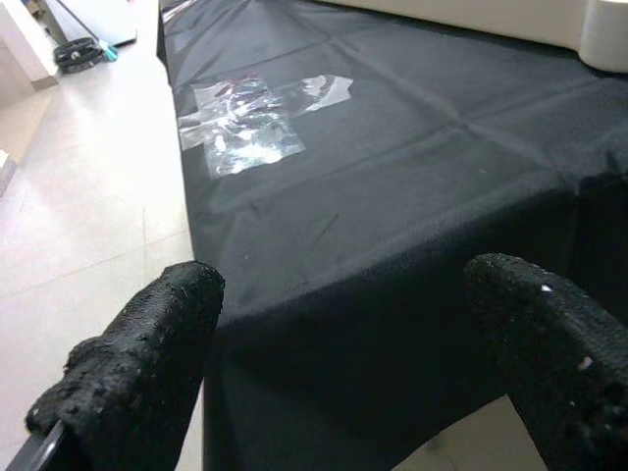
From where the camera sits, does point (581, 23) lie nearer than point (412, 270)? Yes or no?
no
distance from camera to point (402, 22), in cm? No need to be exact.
Around 37 cm.
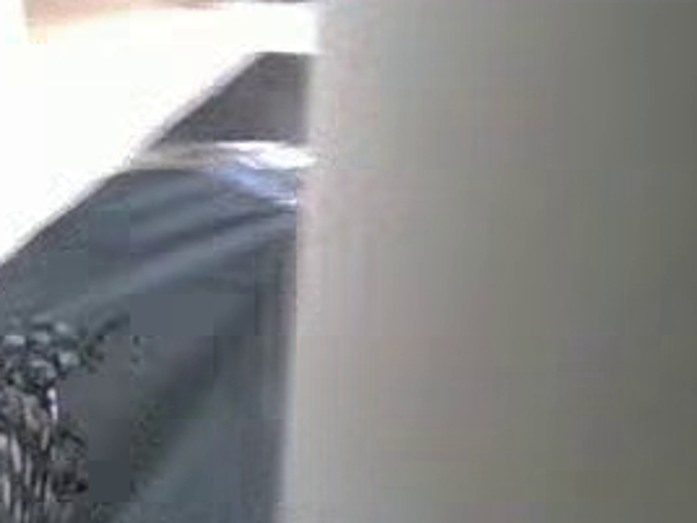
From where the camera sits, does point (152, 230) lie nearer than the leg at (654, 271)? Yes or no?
no
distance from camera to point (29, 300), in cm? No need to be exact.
Around 52 cm.
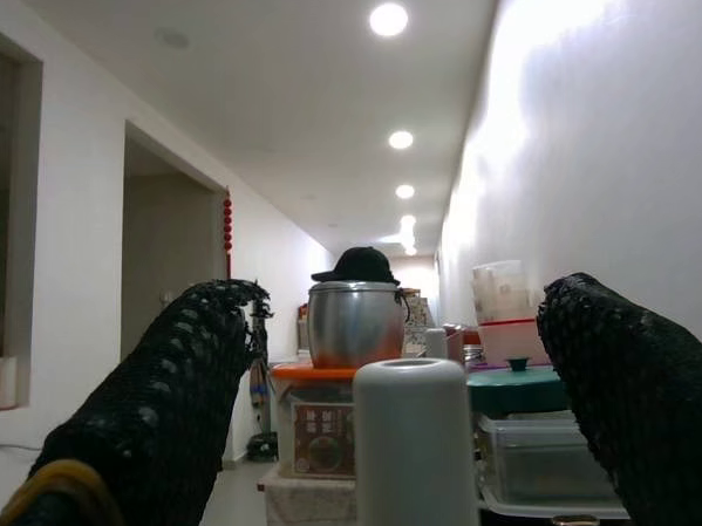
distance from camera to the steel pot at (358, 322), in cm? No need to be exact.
Around 130 cm.
